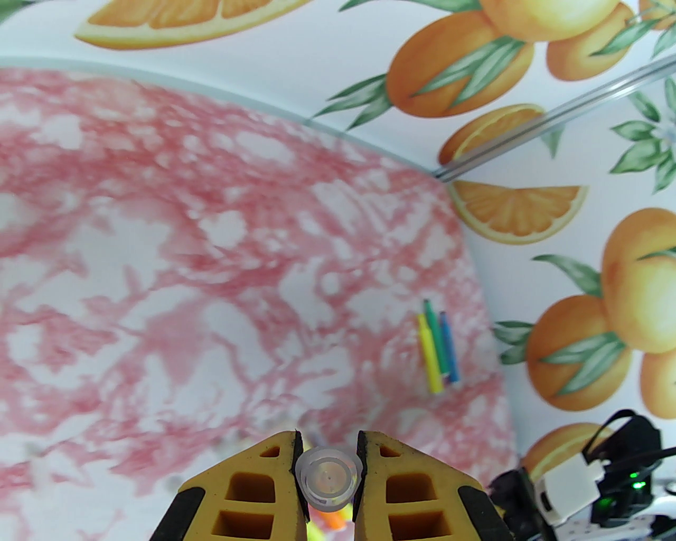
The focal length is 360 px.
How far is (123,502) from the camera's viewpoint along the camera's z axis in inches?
6.86

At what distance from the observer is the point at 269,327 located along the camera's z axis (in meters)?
0.324

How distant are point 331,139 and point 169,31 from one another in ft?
0.958

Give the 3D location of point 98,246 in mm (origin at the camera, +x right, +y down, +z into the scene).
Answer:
(-177, -20, 230)

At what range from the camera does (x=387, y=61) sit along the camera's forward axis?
42.4 cm

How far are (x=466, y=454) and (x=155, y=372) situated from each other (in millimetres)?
496

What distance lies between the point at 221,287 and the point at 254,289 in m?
0.035

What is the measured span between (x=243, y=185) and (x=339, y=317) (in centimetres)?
17.6

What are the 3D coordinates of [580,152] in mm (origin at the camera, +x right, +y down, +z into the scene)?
(550, -262, 596)

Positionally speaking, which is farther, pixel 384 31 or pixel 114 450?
pixel 384 31

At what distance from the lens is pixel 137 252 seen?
0.831 feet

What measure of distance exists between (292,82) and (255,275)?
274mm

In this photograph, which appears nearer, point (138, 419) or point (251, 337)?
point (138, 419)

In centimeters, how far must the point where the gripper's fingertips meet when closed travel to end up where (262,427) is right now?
21.5

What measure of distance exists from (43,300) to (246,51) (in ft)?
1.118

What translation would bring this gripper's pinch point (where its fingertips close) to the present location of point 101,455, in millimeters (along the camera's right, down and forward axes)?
(-151, 80, 88)

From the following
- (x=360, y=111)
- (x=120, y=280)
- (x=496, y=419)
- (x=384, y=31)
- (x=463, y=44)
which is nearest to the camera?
(x=120, y=280)

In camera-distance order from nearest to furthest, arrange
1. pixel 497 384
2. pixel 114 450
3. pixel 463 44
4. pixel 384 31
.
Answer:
1. pixel 114 450
2. pixel 384 31
3. pixel 463 44
4. pixel 497 384

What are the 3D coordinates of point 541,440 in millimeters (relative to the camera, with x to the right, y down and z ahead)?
(505, 401, 660)

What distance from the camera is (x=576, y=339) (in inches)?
24.52

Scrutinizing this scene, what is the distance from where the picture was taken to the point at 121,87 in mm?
276

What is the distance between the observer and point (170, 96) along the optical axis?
1.048ft

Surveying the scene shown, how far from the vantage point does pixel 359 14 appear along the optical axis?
33.2cm

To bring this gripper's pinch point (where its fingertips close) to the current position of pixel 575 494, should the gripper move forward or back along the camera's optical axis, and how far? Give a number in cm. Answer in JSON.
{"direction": "forward", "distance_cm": 5.1}

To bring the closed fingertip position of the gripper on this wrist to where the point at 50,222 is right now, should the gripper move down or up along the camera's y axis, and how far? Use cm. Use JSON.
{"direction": "up", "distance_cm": 8.4}

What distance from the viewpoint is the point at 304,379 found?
1.090 feet

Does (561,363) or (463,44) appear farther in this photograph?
(561,363)
